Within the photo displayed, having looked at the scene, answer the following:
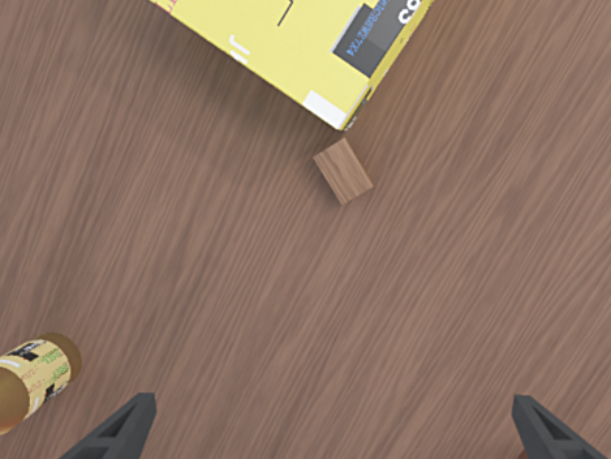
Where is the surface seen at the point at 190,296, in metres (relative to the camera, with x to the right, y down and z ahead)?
(-0.082, 0.048, 0.376)

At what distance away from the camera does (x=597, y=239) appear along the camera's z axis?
32.6cm

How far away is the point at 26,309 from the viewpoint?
39.7 centimetres

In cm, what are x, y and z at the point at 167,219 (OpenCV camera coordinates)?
(-9.6, -0.7, 36.8)

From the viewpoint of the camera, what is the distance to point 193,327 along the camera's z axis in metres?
0.38

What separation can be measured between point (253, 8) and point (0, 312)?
0.986 feet

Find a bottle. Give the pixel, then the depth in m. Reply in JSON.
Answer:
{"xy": [3, 393], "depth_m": 0.326}

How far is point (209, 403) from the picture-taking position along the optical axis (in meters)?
0.39

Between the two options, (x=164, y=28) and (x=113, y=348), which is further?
(x=113, y=348)

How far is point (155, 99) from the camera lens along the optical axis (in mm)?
355

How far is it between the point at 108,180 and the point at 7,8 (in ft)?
0.43

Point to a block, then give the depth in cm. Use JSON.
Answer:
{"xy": [344, 171], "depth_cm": 32.5}

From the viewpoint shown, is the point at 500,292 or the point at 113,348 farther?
the point at 113,348

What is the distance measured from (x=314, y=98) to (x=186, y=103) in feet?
0.40

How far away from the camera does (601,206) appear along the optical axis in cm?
32.2

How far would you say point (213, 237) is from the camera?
0.37 meters

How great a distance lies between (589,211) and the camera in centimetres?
32.4

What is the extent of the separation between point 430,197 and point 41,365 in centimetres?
28.5
